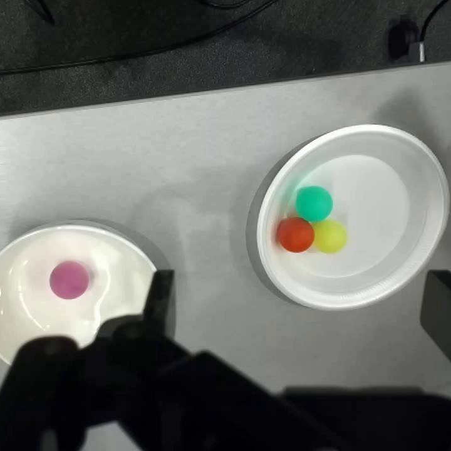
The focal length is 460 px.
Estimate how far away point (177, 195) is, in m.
0.497
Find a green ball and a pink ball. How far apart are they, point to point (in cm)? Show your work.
Green ball: at (314, 203), depth ≈ 49.4 cm
Pink ball: at (69, 279), depth ≈ 47.1 cm
Difference in the image plane ≈ 26.8 cm
Depth difference = 49.4 - 47.1 = 2.3 cm
Total distance = √(difference in the image plane² + depth difference²) = √(26.8² + 2.3²) = 26.9 cm
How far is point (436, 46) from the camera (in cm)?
121.2
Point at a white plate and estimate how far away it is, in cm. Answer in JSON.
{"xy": [373, 216], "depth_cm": 54.0}
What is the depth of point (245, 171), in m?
0.500
